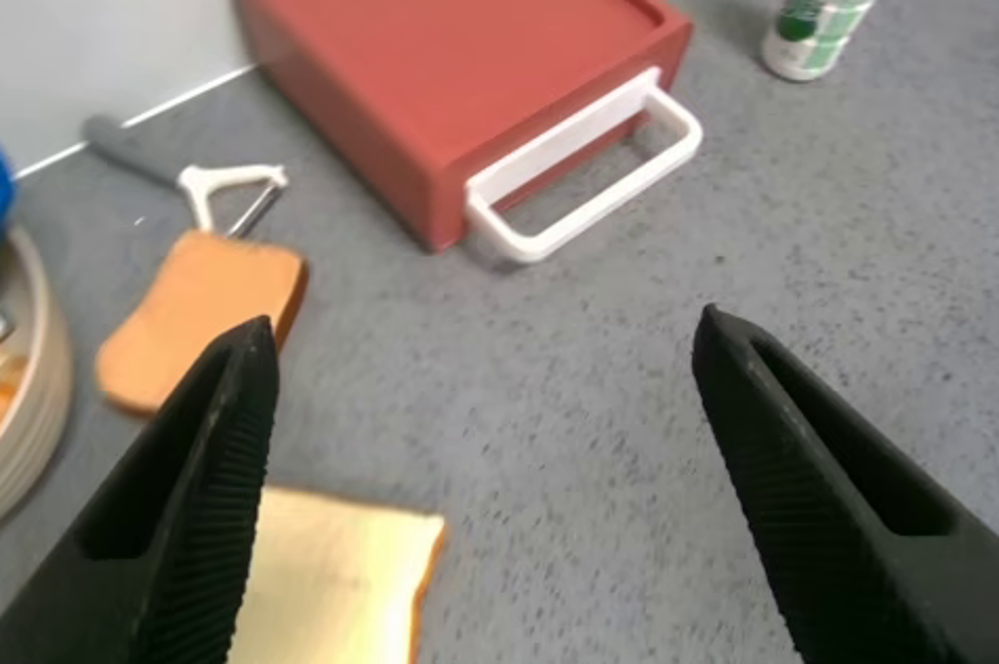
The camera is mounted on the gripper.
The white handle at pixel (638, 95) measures 0.059 meters across.
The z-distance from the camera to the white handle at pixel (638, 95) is 0.415 meters.
